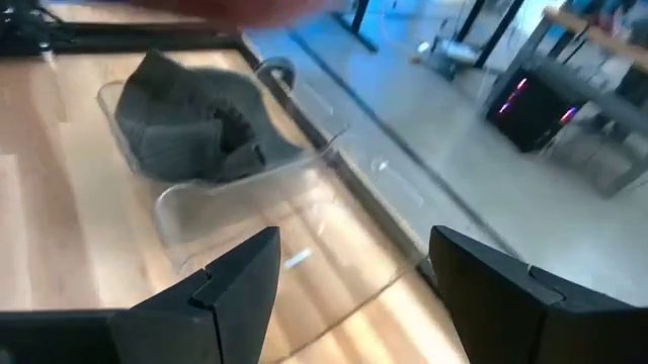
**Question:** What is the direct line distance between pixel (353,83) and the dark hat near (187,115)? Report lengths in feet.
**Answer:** 7.5 feet.

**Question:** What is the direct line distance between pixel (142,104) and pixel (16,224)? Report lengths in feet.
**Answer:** 0.6 feet.

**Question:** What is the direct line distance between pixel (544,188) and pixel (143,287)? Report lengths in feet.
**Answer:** 8.3 feet.

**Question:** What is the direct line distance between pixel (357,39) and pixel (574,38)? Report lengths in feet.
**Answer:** 5.8 feet.

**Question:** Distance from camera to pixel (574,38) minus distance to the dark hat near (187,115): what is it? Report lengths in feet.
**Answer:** 6.8 feet.

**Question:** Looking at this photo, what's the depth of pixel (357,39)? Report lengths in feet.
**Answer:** 10.3 feet.

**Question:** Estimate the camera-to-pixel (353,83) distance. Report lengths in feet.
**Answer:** 8.3 feet.

